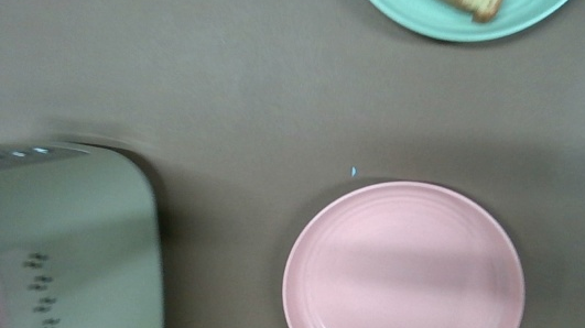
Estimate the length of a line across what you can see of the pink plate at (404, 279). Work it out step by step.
True span: about 20.4 cm
Edges: (283, 292), (523, 292)
Apparent span = 523 - 283 = 240 px
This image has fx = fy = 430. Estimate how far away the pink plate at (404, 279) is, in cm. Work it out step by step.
Distance = focal length * true span / apparent span = 430 * 20.4 / 240 = 36.5 cm
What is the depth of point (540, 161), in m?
0.34
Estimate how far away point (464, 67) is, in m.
0.33
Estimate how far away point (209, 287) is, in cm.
38.9
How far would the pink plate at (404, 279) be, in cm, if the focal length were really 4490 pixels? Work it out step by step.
Distance = focal length * true span / apparent span = 4490 * 20.4 / 240 = 381.6 cm
